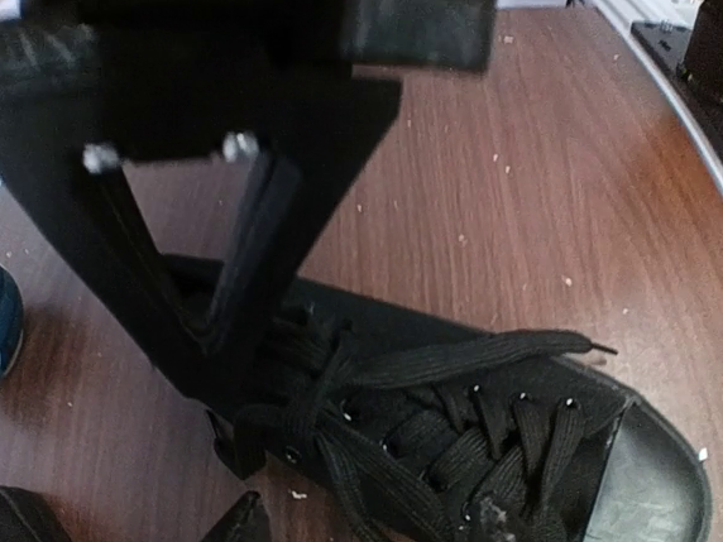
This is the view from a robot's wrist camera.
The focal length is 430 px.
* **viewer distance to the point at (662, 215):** 0.20 meters
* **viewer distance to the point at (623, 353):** 0.17 meters
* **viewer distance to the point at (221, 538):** 0.07 meters
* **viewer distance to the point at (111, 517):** 0.17 meters
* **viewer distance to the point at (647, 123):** 0.23 meters
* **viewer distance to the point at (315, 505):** 0.16 meters
